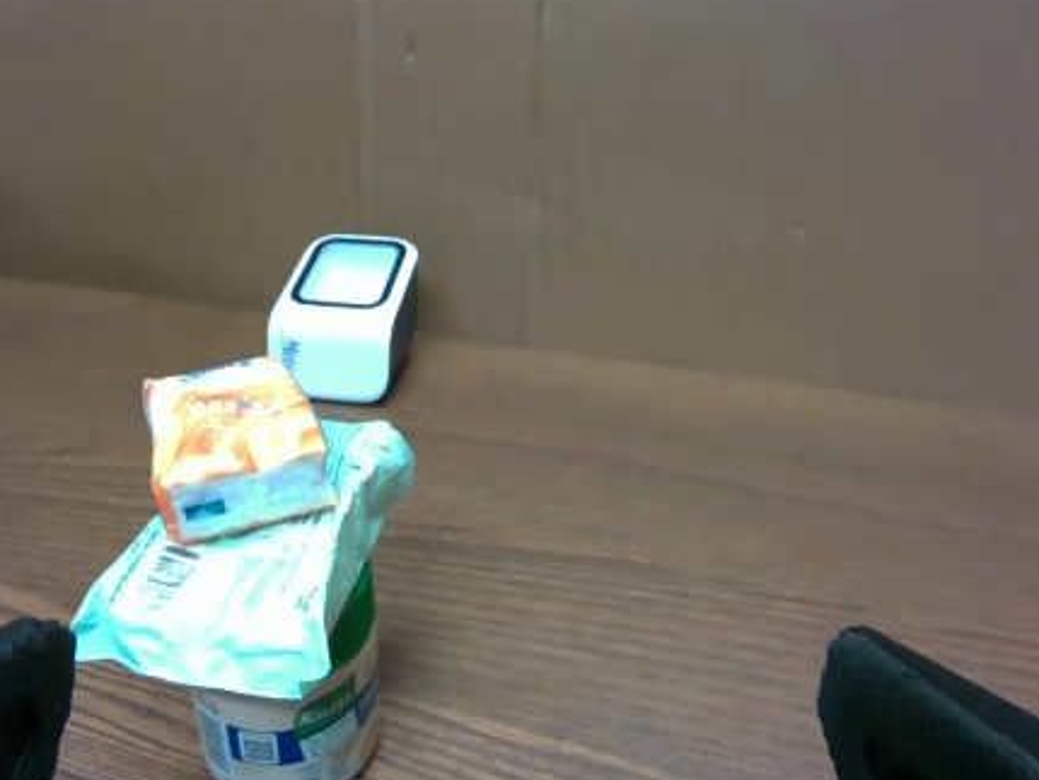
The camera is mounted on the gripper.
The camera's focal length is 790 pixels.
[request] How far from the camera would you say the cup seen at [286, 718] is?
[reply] ~25.1 cm
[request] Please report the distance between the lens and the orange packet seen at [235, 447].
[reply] ~24.5 cm
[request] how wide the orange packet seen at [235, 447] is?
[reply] ~5.2 cm
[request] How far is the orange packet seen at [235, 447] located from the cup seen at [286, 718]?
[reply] ~8.9 cm
